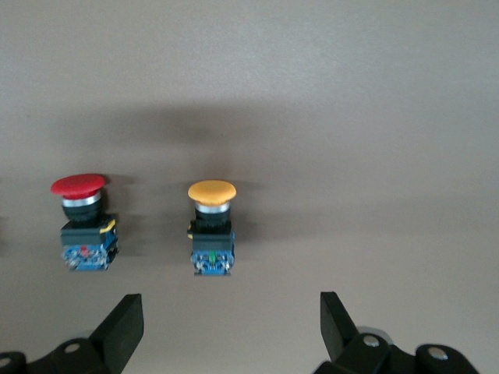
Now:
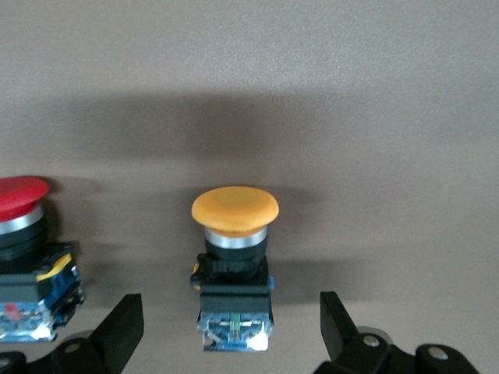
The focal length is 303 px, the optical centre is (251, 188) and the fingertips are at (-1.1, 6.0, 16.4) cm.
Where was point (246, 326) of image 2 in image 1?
[218, 259]
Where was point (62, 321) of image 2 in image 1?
[110, 260]
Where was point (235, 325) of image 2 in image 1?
[212, 258]
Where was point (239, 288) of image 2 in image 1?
[214, 236]
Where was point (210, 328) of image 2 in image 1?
[197, 260]
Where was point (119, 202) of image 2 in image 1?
[144, 189]
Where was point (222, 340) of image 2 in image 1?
[205, 268]
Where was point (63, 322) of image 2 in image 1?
[110, 261]
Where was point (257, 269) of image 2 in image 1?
[224, 225]
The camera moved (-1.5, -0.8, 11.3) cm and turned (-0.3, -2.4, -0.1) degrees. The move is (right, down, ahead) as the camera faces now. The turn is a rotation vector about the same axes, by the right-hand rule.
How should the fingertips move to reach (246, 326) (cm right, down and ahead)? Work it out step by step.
Match in image 1: (218, 259)
Lens distortion: small
With the camera's turn undone = (218, 259) rotated by (0.3, 2.4, 0.1) degrees = (231, 257)
Shift in y = 257 - 326 = -69 px
Pixels from centre = 257 - 188 = 69 px
Depth = (focal length * move down - pixels from centre * move ahead) / shift = (303 * (-0.8) - 69 * 11.3) / (-69) = (-242.4 - 779.7) / (-69) = -1022.1 / (-69) = 14.8 cm
Right of the camera = (x - centre x) * depth / focal length = (246 - 251) * 14.8 / 303 = -0.2 cm
Down from the camera = (y - centre y) * depth / focal length = (326 - 188) * 14.8 / 303 = 6.7 cm
From the fingertips = (right, down, depth) - fingertips = (-0.2, 6.7, 14.8) - (-1.1, 6.0, 16.4) = (0.9, 0.7, -1.6) cm
Between the fingers? yes
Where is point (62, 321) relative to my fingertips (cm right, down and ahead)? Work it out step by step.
Match in image 1: (110, 260)
Lens distortion: small
With the camera's turn undone = (110, 260) rotated by (0.3, 2.4, 0.1) degrees = (125, 257)
Shift in y = 257 - 321 = -64 px
Pixels from centre = 257 - 188 = 69 px
Depth = (focal length * move down - pixels from centre * move ahead) / shift = (303 * (-0.8) - 69 * 11.3) / (-64) = (-242.4 - 779.7) / (-64) = -1022.1 / (-64) = 16.0 cm
Right of the camera = (x - centre x) * depth / focal length = (62 - 251) * 16.0 / 303 = -10.0 cm
Down from the camera = (y - centre y) * depth / focal length = (321 - 188) * 16.0 / 303 = 7.0 cm
From the fingertips = (right, down, depth) - fingertips = (-10.0, 7.0, 16.0) - (-1.1, 6.0, 16.4) = (-8.9, 1.0, -0.4) cm
Between the fingers? no
